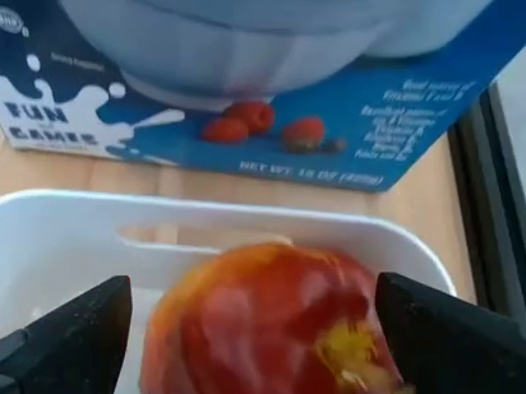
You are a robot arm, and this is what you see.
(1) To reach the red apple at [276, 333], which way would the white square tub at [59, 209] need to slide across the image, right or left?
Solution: Right.
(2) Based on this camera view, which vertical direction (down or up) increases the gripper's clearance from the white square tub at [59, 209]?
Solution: Down.
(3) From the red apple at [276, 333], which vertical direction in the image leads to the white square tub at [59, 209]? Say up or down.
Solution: Up.
